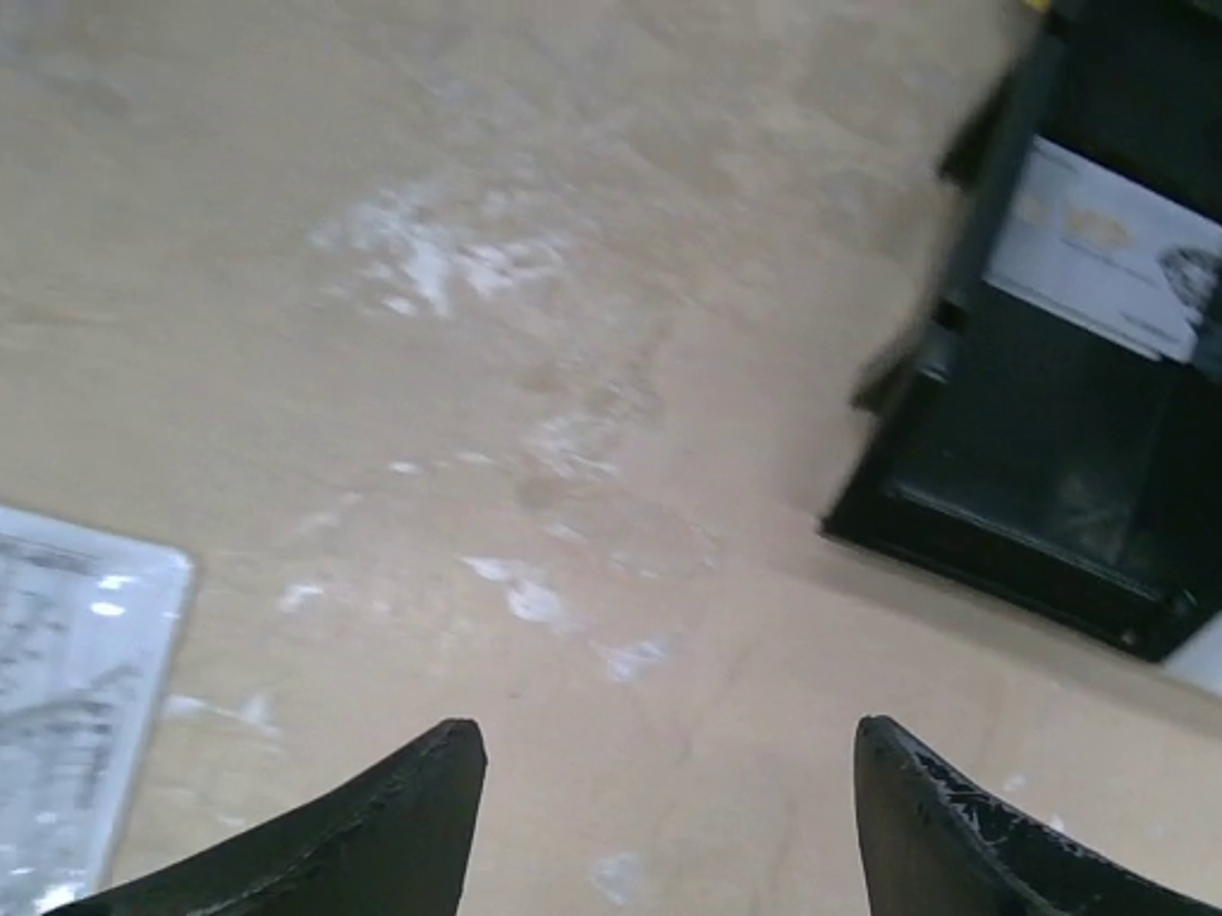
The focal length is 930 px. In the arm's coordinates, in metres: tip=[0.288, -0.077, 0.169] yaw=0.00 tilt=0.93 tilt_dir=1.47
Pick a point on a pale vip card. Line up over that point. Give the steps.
Pale vip card: at (1096, 249)
Spot straight below the gripper: (626, 704)
Error right in the image: about 0.164 m
Error up in the image: about 0.158 m
Image right, in the arm's axes = (cos(yaw), sin(yaw)) = (cos(0.00), sin(0.00)) = (1.000, 0.000)
Image up, in the arm's axes = (-sin(yaw), cos(yaw)) = (0.000, 1.000)
Move = error right * image right + error up * image up = 0.164 * (1.000, 0.000) + 0.158 * (0.000, 1.000) = (0.164, 0.158) m
Goal = tip + move = (0.288, -0.077) + (0.164, 0.158) = (0.452, 0.081) m
Distance to move = sqrt(0.164^2 + 0.158^2) = 0.228 m
Already lined up (within 0.02 m)? 0.228 >= 0.02, so no
